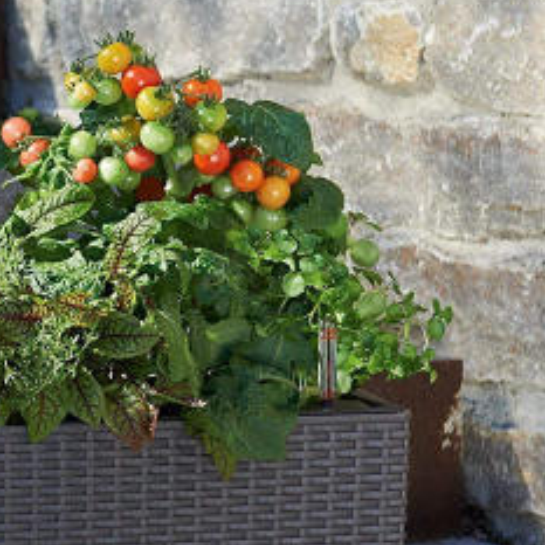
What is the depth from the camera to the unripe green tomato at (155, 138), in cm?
406.2
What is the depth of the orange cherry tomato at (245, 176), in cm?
411.8
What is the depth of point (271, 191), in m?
4.150
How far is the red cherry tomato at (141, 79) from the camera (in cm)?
416.0
